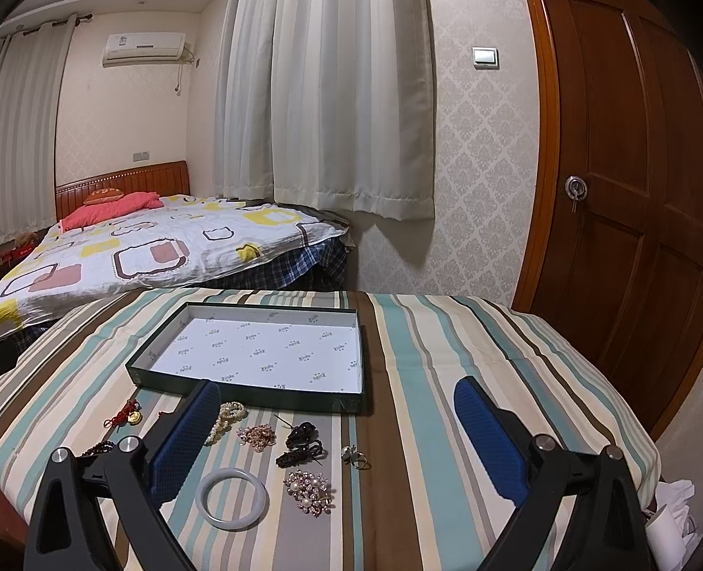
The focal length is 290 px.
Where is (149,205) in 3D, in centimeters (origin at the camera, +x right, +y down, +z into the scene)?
(-157.0, -66.2, 181.2)

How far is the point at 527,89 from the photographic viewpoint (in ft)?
2.006

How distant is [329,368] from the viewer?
40.4 centimetres

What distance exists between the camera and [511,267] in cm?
83.5

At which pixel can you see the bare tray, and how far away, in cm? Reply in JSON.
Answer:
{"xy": [249, 402], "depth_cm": 31.6}

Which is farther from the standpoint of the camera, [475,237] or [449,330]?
[475,237]

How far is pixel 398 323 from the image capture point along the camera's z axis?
0.529 m

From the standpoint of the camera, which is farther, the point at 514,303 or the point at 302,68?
the point at 302,68

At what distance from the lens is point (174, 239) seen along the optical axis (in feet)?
2.920

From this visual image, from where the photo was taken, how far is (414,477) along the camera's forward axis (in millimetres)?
241

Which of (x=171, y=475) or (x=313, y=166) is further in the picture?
(x=313, y=166)

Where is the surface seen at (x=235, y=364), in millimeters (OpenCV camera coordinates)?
(-171, 115, 394)

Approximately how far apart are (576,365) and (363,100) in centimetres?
106.8

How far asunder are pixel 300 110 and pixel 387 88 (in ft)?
1.510

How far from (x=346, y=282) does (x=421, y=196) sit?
22.47 inches

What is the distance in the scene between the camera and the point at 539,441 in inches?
2.44

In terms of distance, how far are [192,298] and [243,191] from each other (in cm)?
108.6

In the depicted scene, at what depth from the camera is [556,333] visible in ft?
1.703
